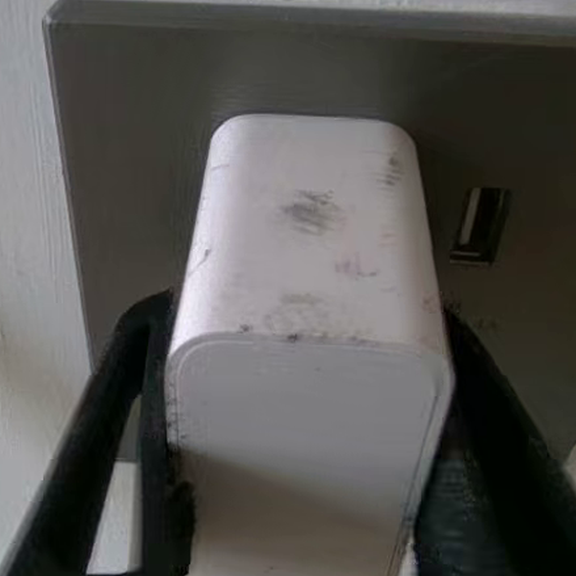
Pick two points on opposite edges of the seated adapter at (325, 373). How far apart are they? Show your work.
Actual size ≈ 3.1 cm
Endpoints: (165, 365), (454, 381)
Size in pixels = √((454 - 165)² + (381 - 365)²) = 289 px
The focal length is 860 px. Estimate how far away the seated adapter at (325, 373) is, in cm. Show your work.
Distance from the camera = focal length × actual size / size in pixels = 860 × 3.1 / 289 = 9.2 cm
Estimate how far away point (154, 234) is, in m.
0.14
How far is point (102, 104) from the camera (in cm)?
12.6
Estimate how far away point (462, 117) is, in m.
0.12
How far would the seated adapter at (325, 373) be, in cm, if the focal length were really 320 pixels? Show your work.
Distance from the camera = focal length × actual size / size in pixels = 320 × 3.1 / 289 = 3.4 cm
